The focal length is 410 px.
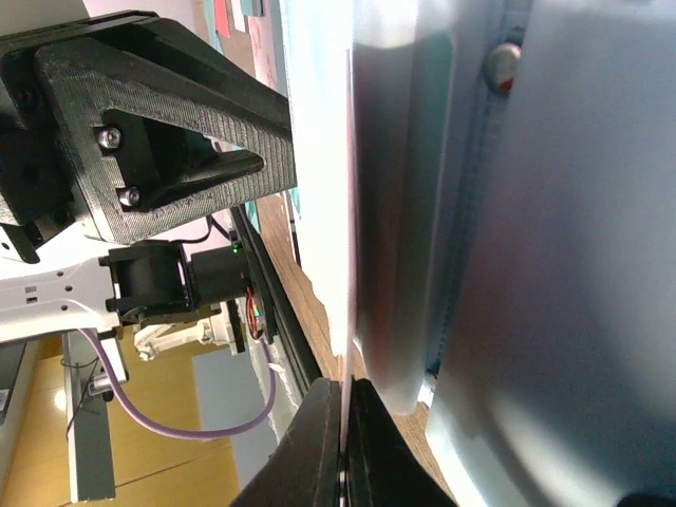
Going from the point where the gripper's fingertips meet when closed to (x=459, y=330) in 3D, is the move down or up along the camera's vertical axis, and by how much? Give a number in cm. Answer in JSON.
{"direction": "up", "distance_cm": 1.8}

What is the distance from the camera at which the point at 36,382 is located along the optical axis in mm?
3638

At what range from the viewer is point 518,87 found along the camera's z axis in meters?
0.061

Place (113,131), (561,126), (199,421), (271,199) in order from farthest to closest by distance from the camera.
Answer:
1. (199,421)
2. (271,199)
3. (113,131)
4. (561,126)

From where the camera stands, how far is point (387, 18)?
7.4cm

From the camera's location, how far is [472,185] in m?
0.076

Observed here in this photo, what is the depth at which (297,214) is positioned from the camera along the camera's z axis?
0.713ft

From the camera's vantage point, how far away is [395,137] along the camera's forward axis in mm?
86

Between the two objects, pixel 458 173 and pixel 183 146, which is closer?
pixel 458 173

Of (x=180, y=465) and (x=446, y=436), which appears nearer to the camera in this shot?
(x=446, y=436)

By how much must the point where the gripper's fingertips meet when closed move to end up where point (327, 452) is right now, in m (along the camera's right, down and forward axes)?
(-0.003, -0.003, -0.031)

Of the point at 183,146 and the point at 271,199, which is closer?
the point at 183,146

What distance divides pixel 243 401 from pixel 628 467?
4085mm

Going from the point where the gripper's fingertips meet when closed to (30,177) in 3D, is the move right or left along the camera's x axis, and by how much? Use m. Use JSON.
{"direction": "left", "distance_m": 0.096}

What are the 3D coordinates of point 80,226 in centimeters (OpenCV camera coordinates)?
(-9.5, -1.0, 15.2)

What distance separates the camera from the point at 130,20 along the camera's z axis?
5.82 inches

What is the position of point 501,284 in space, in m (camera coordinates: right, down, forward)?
(0.030, 0.006, 0.075)

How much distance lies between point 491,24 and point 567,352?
0.051 m

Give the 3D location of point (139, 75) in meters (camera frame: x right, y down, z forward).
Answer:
(-0.058, -0.052, 0.120)

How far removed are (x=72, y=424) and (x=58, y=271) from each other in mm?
582

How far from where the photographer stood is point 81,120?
0.123m

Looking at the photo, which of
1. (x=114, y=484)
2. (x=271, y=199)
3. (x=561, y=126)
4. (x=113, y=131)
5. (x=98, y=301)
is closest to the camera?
(x=561, y=126)

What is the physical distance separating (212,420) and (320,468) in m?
4.060

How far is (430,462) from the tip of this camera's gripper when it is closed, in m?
0.053

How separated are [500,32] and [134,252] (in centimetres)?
43.3

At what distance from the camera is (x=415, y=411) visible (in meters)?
0.128

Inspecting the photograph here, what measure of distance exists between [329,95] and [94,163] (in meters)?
0.083
